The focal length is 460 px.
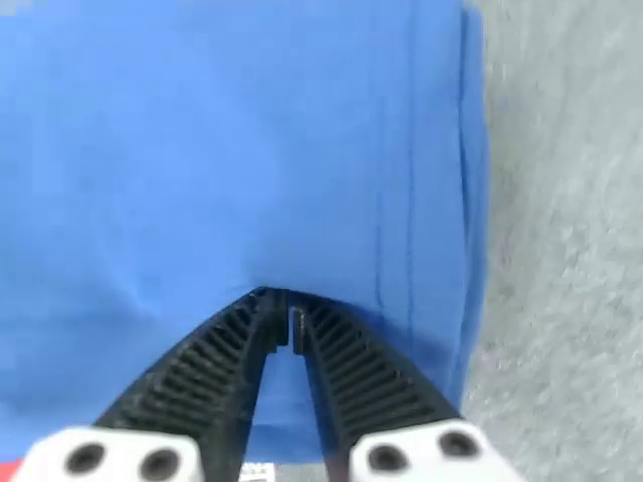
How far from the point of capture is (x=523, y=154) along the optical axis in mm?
214

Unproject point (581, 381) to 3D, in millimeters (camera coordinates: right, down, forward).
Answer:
(138, 76, 239)

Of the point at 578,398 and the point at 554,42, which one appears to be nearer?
the point at 554,42

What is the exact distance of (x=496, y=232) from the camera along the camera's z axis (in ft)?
0.722

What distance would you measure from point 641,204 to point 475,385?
0.120 meters

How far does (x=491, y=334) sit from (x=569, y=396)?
2.24 inches

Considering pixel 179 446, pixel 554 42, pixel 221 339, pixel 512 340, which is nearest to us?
pixel 179 446

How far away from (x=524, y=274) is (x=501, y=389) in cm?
6.1

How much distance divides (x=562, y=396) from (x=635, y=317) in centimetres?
5.5

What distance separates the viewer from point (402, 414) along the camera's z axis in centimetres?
8.6

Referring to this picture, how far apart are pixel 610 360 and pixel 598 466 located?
0.063 meters

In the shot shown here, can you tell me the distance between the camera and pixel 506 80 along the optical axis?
206mm

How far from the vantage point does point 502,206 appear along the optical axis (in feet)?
0.715

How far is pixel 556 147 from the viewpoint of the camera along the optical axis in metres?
0.214

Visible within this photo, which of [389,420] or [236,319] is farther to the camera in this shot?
[236,319]

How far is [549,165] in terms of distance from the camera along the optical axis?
0.216 m

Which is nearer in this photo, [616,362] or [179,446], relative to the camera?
[179,446]

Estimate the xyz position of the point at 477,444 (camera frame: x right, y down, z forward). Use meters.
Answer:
(0.027, 0.035, 0.076)

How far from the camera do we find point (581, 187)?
219 mm

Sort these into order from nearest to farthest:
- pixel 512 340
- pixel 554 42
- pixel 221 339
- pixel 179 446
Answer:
pixel 179 446
pixel 221 339
pixel 554 42
pixel 512 340

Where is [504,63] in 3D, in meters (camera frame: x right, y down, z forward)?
(0.084, -0.077, 0.205)

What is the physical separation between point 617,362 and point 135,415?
0.248 metres

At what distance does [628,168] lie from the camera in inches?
8.60
